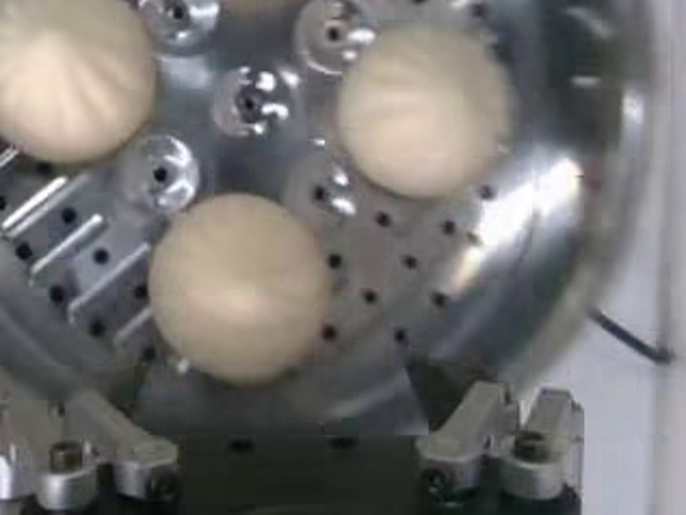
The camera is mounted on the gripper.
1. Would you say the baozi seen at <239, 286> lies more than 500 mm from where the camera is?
no
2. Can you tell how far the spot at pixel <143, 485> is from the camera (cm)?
About 14.9 cm from the camera.
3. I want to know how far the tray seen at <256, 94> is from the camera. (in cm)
31.6 cm from the camera.
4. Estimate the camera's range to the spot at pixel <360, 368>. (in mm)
Around 323 mm.
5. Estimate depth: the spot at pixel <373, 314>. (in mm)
It's roughly 328 mm from the lens.
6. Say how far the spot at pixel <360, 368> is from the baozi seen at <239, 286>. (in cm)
Around 8.5 cm.
